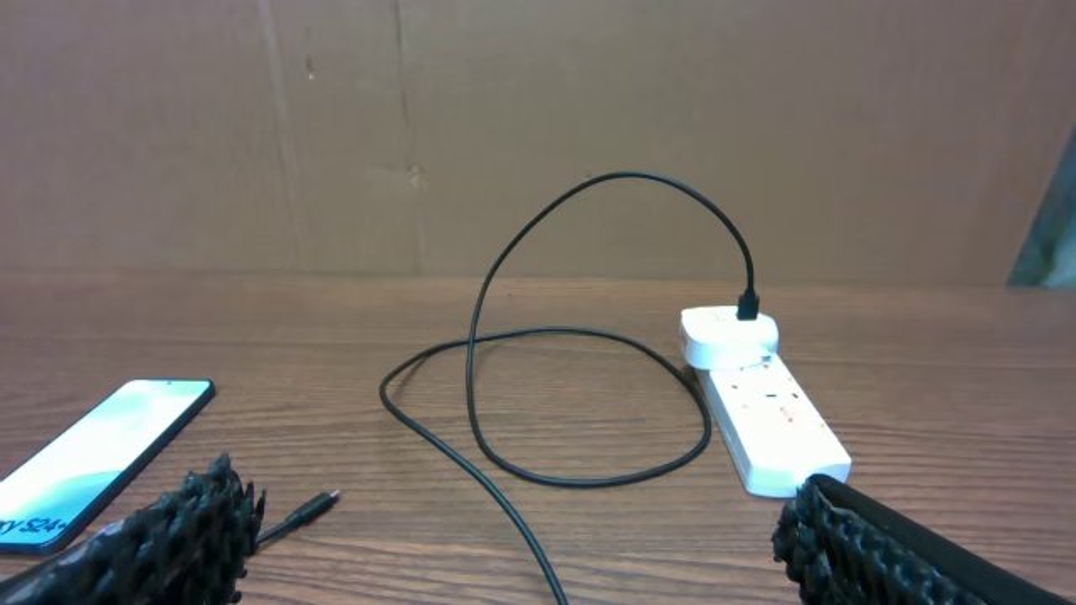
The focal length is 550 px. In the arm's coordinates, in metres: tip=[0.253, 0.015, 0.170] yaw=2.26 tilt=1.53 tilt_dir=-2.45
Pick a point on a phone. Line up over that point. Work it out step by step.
Phone: pixel (64, 484)
Where the gripper would land: below the image
Offset right in the image: about -0.294 m
Offset up in the image: about 0.178 m
Image right, in the arm's axes = (cos(yaw), sin(yaw)) = (cos(2.26), sin(2.26)) = (-0.636, 0.772)
Image up, in the arm's axes = (-sin(yaw), cos(yaw)) = (-0.772, -0.636)
Move = offset right * image right + offset up * image up = -0.294 * (-0.636, 0.772) + 0.178 * (-0.772, -0.636) = (0.050, -0.340) m
New position = tip + move = (0.253, 0.015) + (0.050, -0.340) = (0.303, -0.325) m
Distance to move = sqrt(0.050^2 + (-0.340)^2) = 0.344 m
Lined up to begin with (within 0.02 m)? 0.344 >= 0.02, so no
